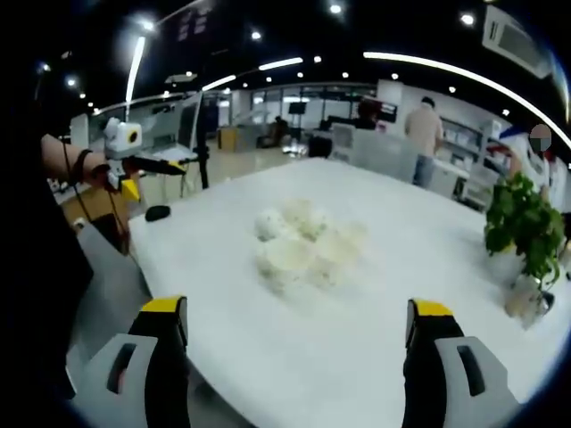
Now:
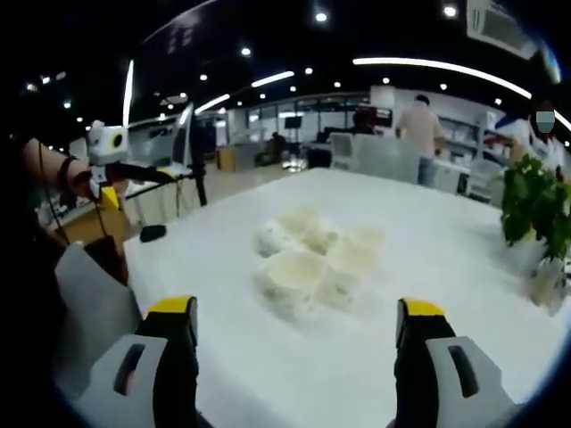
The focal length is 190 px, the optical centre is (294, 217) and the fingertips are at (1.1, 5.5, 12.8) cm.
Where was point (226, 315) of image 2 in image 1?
[224, 290]
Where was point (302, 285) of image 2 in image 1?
[293, 268]
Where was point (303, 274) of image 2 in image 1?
[295, 259]
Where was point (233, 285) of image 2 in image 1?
[232, 265]
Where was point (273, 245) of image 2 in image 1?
[270, 232]
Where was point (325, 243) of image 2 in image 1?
[316, 233]
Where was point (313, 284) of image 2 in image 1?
[302, 268]
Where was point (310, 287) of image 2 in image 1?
[300, 270]
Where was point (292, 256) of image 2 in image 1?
[287, 242]
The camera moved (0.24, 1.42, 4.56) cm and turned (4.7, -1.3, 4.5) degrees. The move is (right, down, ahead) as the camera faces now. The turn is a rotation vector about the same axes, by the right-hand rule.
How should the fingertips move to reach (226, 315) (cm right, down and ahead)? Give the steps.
Same point in image 1: (224, 290)
Lens distortion: too large to triangulate
Estimated depth: about 25.2 cm
Right of the camera: about -10.6 cm
Down from the camera: about 15.2 cm
From the fingertips = (right, down, depth) - fingertips = (-10.6, 15.2, 25.2) - (1.1, 5.5, 12.8) = (-11.7, 9.7, 12.4) cm
Between the fingers? no
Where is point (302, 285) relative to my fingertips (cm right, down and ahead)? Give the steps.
Same point in image 1: (293, 268)
Lens distortion: small
Corrected for the turn = (293, 268) rotated by (-4.7, 1.3, -4.5) degrees = (302, 285)
Disparity in x = 302 - 302 = 0 px, too small to triangulate
Estimated depth: about 21.4 cm
Right of the camera: about 1.0 cm
Down from the camera: about 8.1 cm
From the fingertips = (right, down, depth) - fingertips = (1.0, 8.1, 21.4) - (1.1, 5.5, 12.8) = (-0.1, 2.6, 8.6) cm
Between the fingers? no
